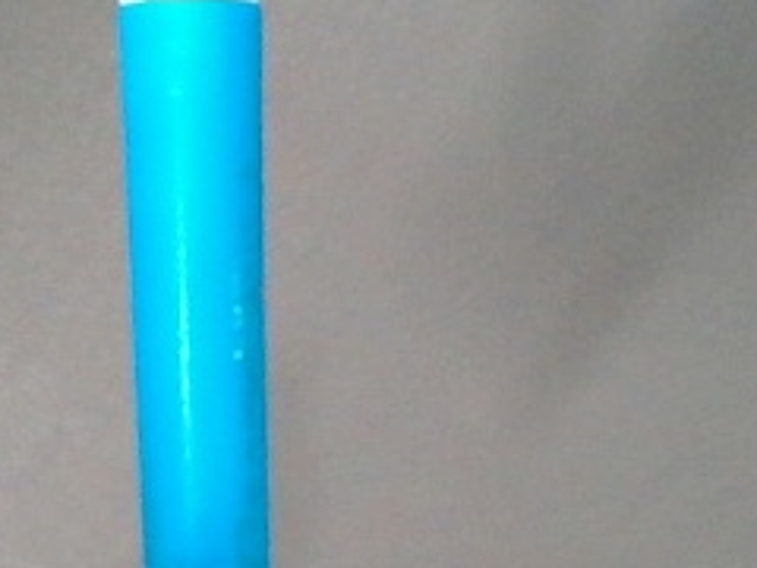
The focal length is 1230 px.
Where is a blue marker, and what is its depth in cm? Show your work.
Position in the image: (190, 33)
Edge pixels: (135, 374), (262, 372)
Apparent size = √((262 - 135)² + (374 - 372)²) = 127 px
True size ≈ 1.4 cm
Depth = focal length · true size / apparent size = 1230 · 1.4 / 127 = 13.6 cm
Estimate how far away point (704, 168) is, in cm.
31.9
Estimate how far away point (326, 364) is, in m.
0.328
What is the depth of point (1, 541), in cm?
33.8
